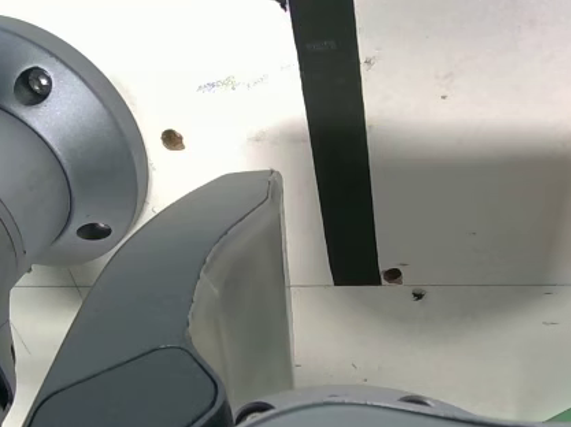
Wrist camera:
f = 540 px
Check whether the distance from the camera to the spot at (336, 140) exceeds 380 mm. no
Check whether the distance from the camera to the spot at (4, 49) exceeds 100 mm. yes
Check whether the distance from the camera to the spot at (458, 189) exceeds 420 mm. no
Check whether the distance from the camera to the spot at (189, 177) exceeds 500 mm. no
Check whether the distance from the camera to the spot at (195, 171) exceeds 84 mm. yes
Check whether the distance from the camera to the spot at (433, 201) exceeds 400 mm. no
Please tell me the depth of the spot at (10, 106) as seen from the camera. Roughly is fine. 181 mm
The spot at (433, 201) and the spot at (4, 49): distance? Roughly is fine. 159 mm
